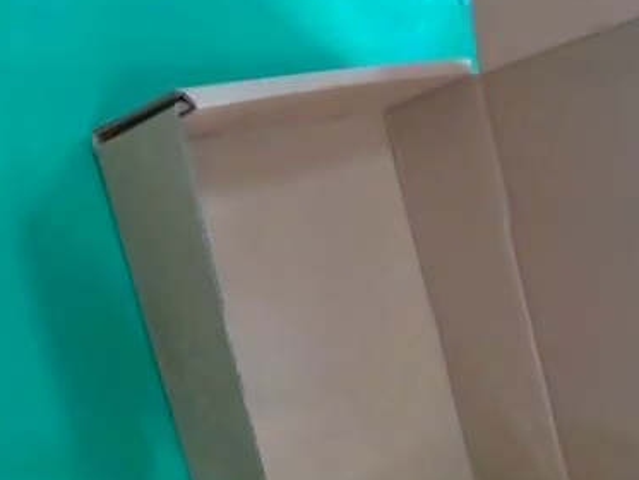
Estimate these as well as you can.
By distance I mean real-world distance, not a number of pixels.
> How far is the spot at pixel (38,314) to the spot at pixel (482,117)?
approximately 21.2 centimetres
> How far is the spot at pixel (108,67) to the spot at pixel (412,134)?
approximately 16.2 centimetres
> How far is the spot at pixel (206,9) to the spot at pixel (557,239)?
approximately 18.0 centimetres
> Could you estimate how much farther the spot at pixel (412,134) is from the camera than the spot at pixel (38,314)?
approximately 14.7 centimetres
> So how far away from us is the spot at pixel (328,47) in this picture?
approximately 32.9 centimetres
